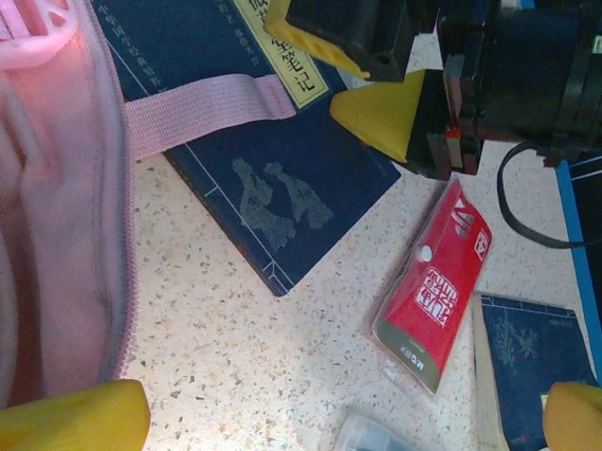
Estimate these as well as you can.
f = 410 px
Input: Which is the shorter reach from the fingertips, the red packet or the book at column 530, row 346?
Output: The red packet
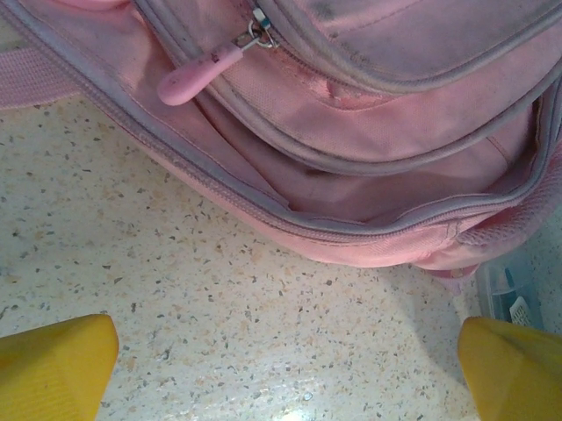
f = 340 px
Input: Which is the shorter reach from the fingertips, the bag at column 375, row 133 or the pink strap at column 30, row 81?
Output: The bag
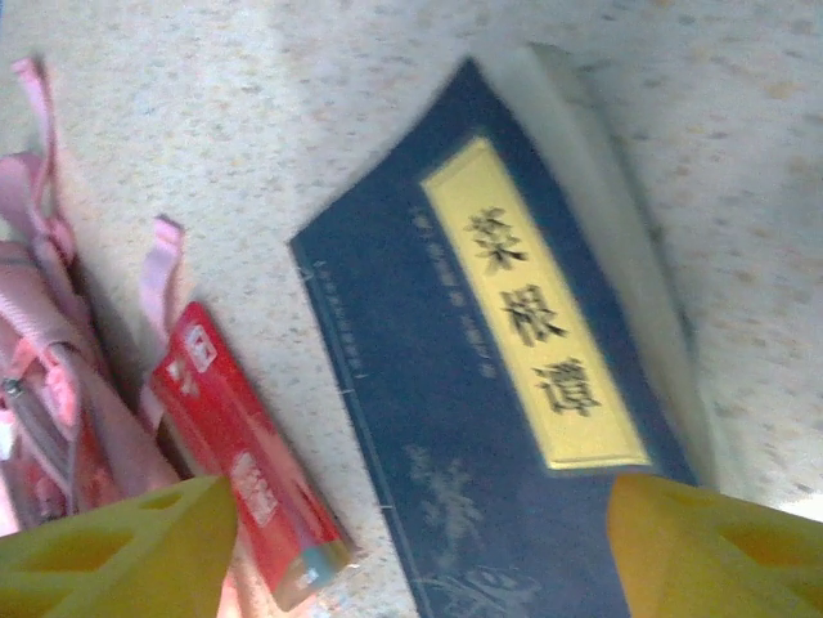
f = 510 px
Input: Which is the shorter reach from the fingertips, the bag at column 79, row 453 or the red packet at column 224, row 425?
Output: The red packet
